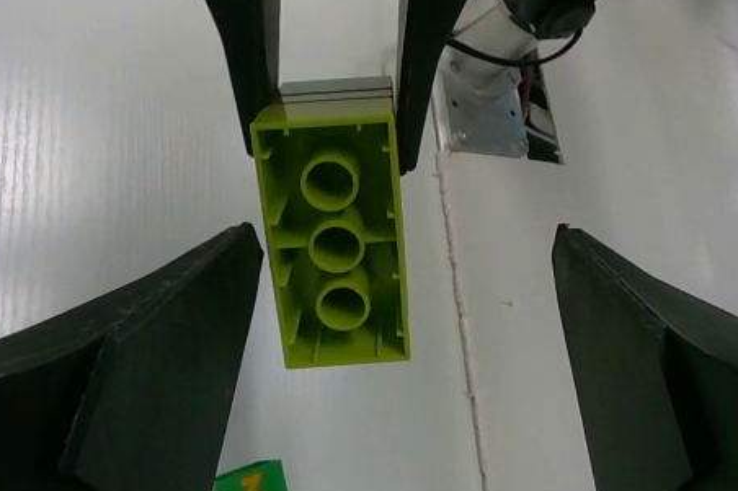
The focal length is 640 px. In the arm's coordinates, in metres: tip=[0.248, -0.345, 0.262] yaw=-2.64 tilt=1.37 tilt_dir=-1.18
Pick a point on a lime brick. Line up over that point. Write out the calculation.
Lime brick: at (332, 245)
Going straight down, the gripper lands at: (392, 250)
Gap right in the picture ≈ -0.012 m
Gap up in the picture ≈ 0.003 m
Picture right, in the arm's axes = (cos(yaw), sin(yaw)) = (cos(-2.64), sin(-2.64)) = (-0.877, -0.481)
Picture up, in the arm's axes = (-sin(yaw), cos(yaw)) = (0.481, -0.877)
Move = gap right × picture right + gap up × picture up = -0.012 × (-0.877, -0.481) + 0.003 × (0.481, -0.877) = (0.012, 0.003) m
New position = tip + move = (0.248, -0.345) + (0.012, 0.003) = (0.260, -0.342) m
Length of the move = √(0.012² + 0.003²) = 0.012 m
Lined up before the move (within 0.02 m)? 0.012 < 0.02, so yes
